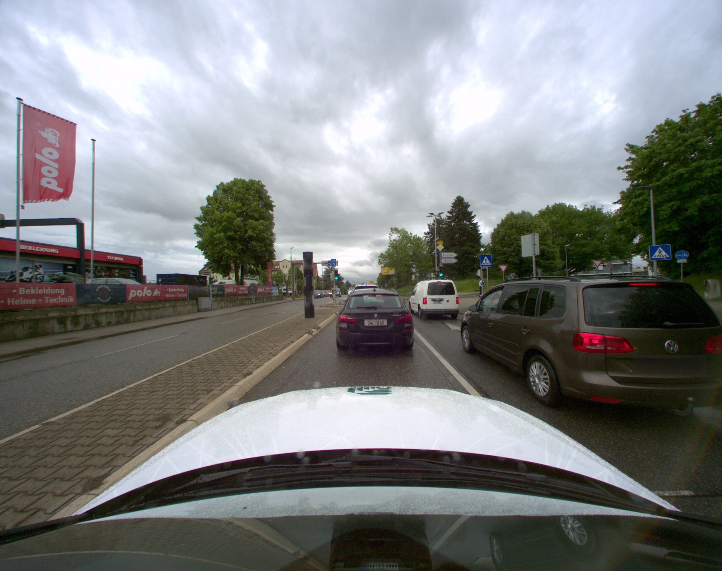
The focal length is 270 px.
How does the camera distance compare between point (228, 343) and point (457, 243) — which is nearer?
point (228, 343)

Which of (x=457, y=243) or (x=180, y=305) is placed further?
(x=457, y=243)

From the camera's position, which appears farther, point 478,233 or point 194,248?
point 478,233

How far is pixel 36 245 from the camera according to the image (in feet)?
78.0

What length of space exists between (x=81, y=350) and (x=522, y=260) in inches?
2346

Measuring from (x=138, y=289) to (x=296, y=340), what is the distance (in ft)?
44.3

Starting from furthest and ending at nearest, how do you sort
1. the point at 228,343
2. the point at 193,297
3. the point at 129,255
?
the point at 129,255
the point at 193,297
the point at 228,343

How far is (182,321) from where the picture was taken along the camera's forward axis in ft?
49.4

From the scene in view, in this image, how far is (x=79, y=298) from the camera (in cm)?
1186

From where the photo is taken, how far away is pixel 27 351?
8.12 meters

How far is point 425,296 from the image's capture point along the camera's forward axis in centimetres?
1206

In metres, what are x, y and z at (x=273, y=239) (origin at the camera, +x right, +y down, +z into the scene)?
(-13.13, -6.28, 38.30)

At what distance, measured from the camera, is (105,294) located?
513 inches

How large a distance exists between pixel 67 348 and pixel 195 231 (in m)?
35.0

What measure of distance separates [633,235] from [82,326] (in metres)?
48.0

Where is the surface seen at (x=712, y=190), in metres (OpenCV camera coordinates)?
(26.76, -7.10, 20.88)

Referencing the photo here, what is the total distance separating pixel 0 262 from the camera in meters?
21.8

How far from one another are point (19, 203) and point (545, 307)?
17.6m

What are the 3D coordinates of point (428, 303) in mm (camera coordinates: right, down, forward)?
(2771, 863, 11979)

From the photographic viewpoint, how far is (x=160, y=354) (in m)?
6.71

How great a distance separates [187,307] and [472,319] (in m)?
19.8

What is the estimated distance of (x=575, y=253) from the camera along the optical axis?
61178 millimetres

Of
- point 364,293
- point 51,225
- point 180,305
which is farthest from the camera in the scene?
point 51,225
